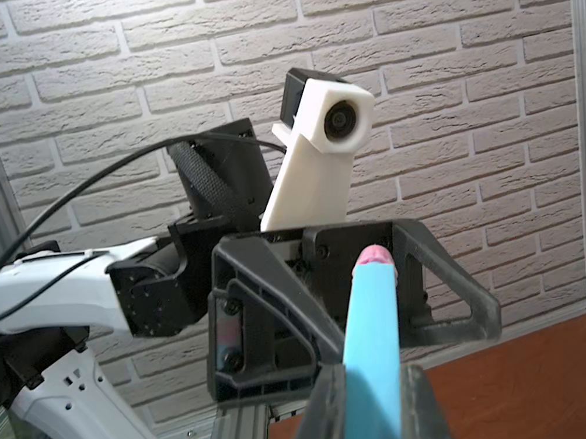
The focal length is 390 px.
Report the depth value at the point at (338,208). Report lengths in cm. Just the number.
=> 22.1
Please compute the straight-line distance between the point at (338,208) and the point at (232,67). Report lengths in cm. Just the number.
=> 50.0
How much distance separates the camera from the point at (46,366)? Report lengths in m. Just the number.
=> 0.465
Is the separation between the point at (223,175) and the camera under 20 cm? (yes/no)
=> No.
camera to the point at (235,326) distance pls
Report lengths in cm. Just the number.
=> 18.2
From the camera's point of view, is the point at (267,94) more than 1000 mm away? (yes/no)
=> No.
